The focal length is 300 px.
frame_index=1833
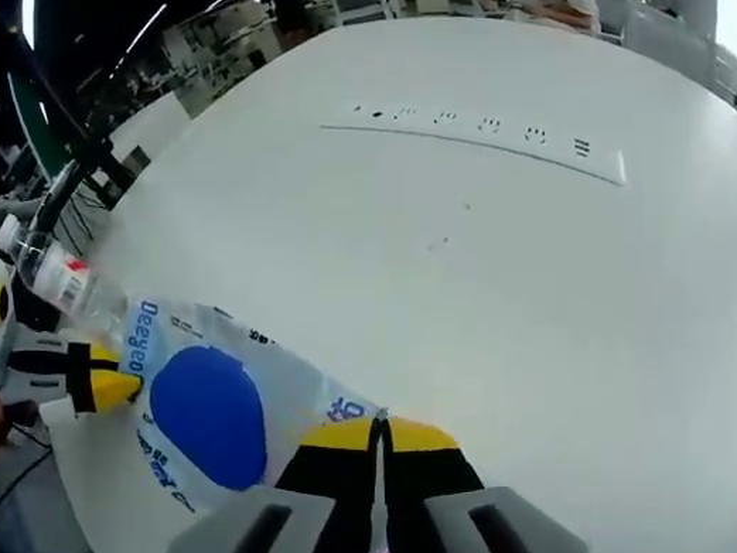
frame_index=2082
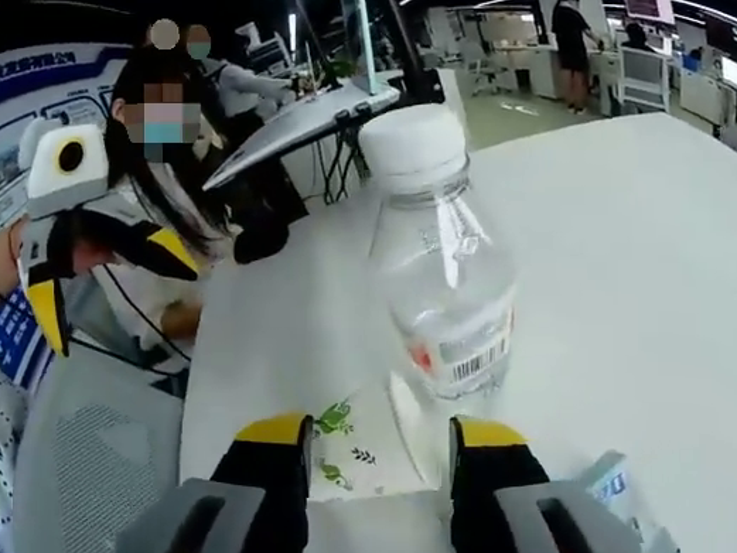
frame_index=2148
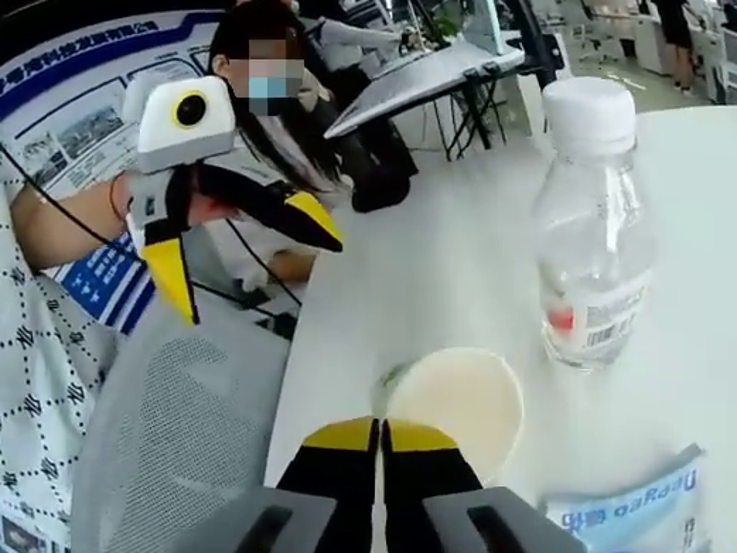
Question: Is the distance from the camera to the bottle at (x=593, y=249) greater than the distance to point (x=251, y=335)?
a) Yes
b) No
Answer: b

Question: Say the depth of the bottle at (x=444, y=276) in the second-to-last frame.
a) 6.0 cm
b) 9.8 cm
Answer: b

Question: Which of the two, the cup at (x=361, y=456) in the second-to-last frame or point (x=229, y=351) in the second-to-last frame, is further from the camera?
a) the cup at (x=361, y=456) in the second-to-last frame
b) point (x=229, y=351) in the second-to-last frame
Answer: b

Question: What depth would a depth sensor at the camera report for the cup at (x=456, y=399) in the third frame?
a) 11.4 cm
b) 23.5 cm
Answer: a

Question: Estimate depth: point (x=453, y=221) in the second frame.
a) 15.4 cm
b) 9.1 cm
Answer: b

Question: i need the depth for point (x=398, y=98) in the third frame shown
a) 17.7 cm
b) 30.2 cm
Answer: b

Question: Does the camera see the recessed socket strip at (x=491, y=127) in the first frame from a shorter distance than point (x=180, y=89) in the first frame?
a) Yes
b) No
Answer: a

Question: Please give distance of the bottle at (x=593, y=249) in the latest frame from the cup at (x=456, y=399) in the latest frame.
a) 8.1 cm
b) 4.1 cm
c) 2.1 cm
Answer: a

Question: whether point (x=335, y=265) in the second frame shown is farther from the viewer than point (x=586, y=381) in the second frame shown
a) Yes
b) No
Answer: a

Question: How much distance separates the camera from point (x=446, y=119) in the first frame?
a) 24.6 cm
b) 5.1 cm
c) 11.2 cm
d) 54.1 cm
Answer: a

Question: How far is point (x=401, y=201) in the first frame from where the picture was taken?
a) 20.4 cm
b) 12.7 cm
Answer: a

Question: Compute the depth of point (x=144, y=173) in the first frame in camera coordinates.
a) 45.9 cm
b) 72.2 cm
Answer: a

